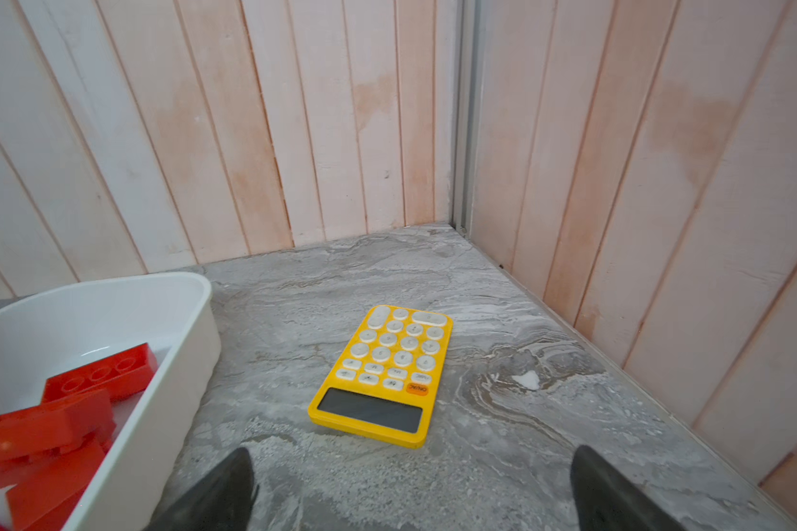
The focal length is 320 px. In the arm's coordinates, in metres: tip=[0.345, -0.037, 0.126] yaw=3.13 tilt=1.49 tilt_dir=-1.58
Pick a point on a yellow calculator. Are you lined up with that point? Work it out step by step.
Yellow calculator: at (386, 372)
Spot straight below the gripper: below the image
Offset right in the image ≈ -0.022 m
Offset up in the image ≈ 0.129 m
Image right, in the arm's axes = (cos(yaw), sin(yaw)) = (cos(3.13), sin(3.13)) = (-1.000, 0.012)
Image up, in the arm's axes = (-sin(yaw), cos(yaw)) = (-0.012, -1.000)
Move = offset right × image right + offset up × image up = -0.022 × (-1.000, 0.012) + 0.129 × (-0.012, -1.000) = (0.020, -0.129) m
Target = tip + move = (0.345, -0.037) + (0.020, -0.129) = (0.365, -0.166) m
Length of the move = √(0.020² + (-0.129)²) = 0.131 m
Lined up (within 0.02 m)? 0.131 ≥ 0.02, so no
